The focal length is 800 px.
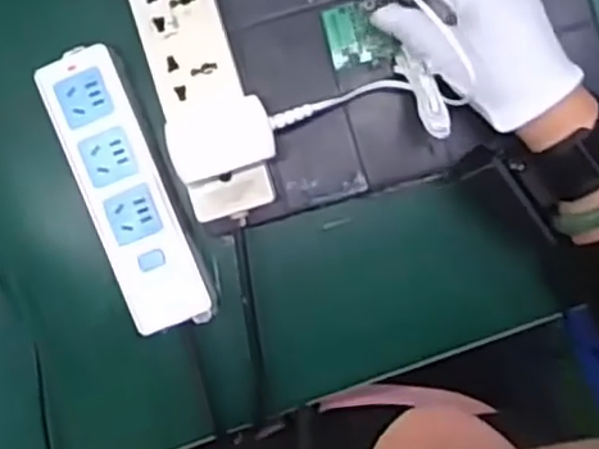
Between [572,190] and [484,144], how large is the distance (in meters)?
0.059

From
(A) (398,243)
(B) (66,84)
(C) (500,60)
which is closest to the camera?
(C) (500,60)

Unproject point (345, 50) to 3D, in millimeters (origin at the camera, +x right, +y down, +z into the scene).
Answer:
(30, -113, 522)

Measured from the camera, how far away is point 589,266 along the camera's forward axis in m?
0.520

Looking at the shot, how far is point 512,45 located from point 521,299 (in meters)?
0.176

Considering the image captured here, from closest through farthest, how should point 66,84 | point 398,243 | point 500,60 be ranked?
point 500,60 → point 66,84 → point 398,243

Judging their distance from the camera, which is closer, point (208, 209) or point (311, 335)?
point (208, 209)

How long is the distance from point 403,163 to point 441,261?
0.079 meters

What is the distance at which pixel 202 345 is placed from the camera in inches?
21.93

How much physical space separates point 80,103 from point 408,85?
212 millimetres

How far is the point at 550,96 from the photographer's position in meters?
0.468

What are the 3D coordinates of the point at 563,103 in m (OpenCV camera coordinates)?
(0.151, -0.070, 0.472)

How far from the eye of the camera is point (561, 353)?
0.718m

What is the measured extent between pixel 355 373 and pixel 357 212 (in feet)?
0.389

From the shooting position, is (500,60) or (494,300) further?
(494,300)

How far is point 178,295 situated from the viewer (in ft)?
1.731

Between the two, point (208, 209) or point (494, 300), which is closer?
point (208, 209)

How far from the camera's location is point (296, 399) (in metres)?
0.592

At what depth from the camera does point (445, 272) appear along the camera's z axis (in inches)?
22.33

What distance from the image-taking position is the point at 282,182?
0.531 metres

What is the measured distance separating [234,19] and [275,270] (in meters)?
0.180

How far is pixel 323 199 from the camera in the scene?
0.528 meters

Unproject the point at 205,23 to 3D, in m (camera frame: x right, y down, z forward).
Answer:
(-0.058, -0.125, 0.492)
